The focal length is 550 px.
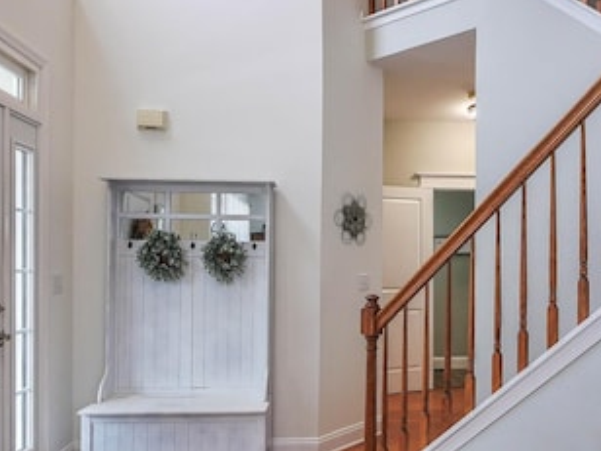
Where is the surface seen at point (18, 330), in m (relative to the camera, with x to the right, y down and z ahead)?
(-1.47, 0.57, 3.08)

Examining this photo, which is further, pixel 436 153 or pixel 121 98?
pixel 436 153

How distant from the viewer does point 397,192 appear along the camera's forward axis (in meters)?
5.15

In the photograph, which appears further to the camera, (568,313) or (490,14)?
(490,14)

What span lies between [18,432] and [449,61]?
347 centimetres

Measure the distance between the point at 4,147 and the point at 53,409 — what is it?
150cm

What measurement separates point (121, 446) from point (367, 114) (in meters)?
2.62

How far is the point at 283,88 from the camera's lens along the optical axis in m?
3.65

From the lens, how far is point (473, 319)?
2.15 m

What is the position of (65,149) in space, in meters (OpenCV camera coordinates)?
(-1.39, -0.44, 3.58)

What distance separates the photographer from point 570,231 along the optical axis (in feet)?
8.40

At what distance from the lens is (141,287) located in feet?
11.6

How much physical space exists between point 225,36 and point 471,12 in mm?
1536

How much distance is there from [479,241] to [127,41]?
2510 mm

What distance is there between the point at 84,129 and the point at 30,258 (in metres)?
0.94

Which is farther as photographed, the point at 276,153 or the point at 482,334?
the point at 276,153

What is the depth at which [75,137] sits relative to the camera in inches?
145

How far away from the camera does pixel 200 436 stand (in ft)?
10.1

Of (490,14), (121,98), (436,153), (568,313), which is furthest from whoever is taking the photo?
(436,153)

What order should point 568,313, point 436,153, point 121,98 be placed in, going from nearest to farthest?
point 568,313, point 121,98, point 436,153

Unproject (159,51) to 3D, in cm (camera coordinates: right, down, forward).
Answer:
(-86, -108, 372)

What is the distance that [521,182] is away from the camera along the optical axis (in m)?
1.94

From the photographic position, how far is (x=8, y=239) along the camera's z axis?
2.93m
